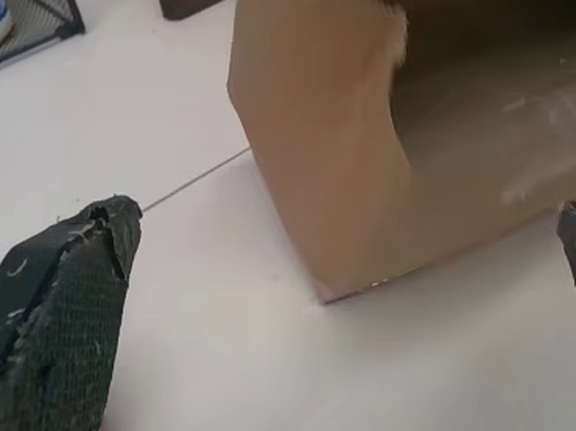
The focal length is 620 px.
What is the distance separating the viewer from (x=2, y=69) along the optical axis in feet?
1.423

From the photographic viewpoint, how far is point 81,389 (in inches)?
3.07

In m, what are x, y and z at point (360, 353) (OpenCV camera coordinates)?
(0.029, 0.055, 0.251)

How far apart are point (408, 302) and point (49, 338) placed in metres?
0.211

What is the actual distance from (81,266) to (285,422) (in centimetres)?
17.4

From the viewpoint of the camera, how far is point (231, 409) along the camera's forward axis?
0.794 ft

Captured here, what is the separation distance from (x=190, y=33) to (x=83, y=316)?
15.27 inches

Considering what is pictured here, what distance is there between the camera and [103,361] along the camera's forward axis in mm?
86

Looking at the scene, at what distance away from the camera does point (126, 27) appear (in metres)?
0.454

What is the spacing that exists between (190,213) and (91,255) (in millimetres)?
231

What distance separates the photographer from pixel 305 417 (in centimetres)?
23.6

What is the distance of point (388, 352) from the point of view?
0.250m

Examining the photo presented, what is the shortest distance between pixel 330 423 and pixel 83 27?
349 mm

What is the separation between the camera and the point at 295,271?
28.2 cm

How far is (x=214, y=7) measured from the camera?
0.459m

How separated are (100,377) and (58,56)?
40.2cm

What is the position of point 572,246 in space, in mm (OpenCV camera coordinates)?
(46, 5, 98)

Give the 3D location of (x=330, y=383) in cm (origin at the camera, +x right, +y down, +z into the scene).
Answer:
(1.7, 6.5, 24.4)
